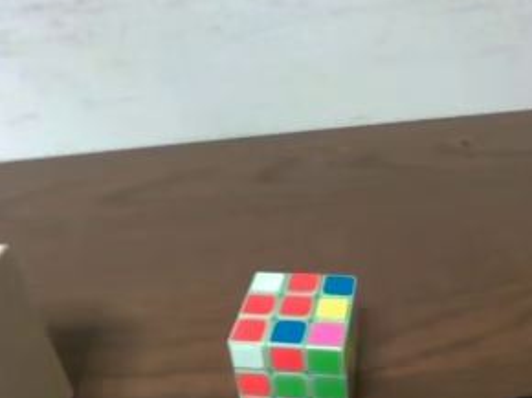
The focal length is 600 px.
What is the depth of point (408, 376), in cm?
32.6
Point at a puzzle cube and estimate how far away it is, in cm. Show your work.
Location: (290, 342)
Opposite edges: (228, 343), (352, 350)
Span in pixels = sqrt((352 - 228)^2 + (350 - 343)^2) = 124 px
Physical span: about 5.8 cm
Depth = focal length * physical span / span in pixels = 600 * 5.8 / 124 = 28.1 cm
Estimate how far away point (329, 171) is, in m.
0.53
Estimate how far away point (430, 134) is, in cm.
58.6
